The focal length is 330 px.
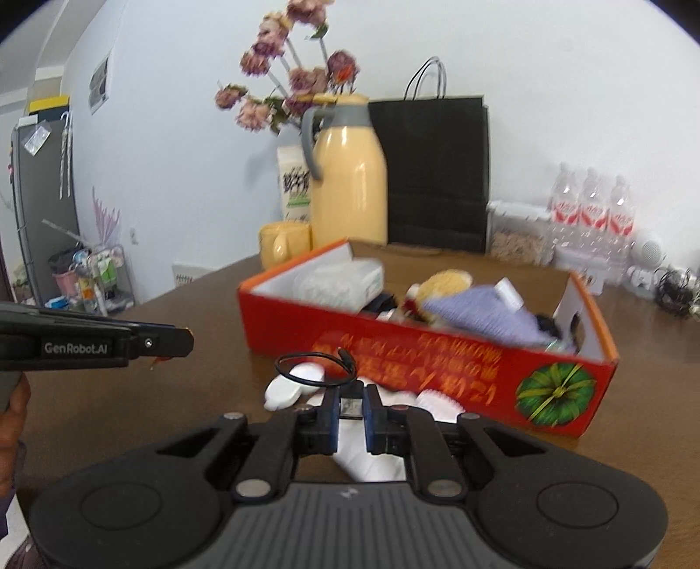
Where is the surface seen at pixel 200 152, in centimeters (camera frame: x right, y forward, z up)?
(-53.1, 95.3, 57.5)

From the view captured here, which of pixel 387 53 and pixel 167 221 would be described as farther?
pixel 167 221

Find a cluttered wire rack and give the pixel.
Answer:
(93, 279)

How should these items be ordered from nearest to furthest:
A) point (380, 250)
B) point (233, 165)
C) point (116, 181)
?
point (380, 250) < point (233, 165) < point (116, 181)

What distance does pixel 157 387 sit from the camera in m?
0.271

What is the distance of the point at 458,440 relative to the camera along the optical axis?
83 mm

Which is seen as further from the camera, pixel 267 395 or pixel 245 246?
pixel 245 246

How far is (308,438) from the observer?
0.090 m

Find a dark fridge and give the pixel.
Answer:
[42,210]

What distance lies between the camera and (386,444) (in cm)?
9.1

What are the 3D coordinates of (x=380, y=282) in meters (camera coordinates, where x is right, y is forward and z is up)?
(0.031, 0.340, 0.036)

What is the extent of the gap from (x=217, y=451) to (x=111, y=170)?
1970 mm

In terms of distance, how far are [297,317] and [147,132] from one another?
1.396m

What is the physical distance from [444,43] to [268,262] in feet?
2.007

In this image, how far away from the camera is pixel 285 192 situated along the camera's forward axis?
63.4cm

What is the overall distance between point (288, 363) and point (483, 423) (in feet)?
0.789

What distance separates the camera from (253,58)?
0.511 meters

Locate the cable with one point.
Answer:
(315, 369)

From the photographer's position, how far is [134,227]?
134.1cm

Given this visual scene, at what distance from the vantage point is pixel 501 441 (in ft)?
0.250
